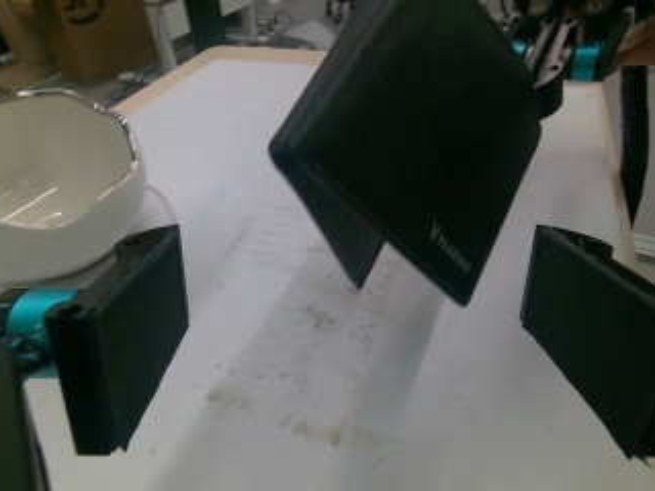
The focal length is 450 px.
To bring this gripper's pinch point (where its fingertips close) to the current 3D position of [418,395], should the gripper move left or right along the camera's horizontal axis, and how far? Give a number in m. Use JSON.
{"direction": "right", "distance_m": 0.041}

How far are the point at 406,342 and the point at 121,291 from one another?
20.6cm

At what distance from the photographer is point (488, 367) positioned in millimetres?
244

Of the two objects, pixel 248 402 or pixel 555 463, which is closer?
pixel 555 463

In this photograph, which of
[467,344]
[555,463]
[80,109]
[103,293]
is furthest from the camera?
[80,109]

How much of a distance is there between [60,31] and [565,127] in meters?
2.483

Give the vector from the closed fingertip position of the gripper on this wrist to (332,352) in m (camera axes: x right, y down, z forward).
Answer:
(-0.004, 0.054, 0.141)

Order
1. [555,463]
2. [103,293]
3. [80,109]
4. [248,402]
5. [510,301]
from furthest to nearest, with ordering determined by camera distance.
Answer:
[80,109] → [510,301] → [248,402] → [555,463] → [103,293]

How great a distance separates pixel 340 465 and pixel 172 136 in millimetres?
384

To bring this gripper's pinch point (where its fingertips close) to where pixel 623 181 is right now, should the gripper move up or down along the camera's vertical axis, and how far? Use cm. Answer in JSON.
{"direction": "up", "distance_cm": 6.0}

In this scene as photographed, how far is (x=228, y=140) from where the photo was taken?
456mm

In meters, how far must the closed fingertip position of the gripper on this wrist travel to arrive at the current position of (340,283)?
0.182

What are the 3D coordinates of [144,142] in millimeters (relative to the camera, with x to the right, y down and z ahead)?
(-194, -109, 463)

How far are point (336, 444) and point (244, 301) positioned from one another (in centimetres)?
11.1

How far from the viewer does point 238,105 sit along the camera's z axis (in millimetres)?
522

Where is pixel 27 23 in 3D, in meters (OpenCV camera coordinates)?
(-1.532, -1.135, 2.209)

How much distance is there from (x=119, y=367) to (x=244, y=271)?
0.776 ft

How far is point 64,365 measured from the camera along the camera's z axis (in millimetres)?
67

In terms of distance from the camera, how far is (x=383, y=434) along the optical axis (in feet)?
0.715

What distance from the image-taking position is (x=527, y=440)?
0.213m

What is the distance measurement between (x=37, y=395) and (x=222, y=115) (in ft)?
1.154

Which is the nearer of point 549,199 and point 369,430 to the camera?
point 369,430

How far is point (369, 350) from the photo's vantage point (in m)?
0.255

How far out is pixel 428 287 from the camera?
0.290m

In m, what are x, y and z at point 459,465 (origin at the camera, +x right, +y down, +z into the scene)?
(0.061, 0.102, 0.206)

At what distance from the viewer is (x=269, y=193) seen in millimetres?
379

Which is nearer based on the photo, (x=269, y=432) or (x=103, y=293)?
(x=103, y=293)
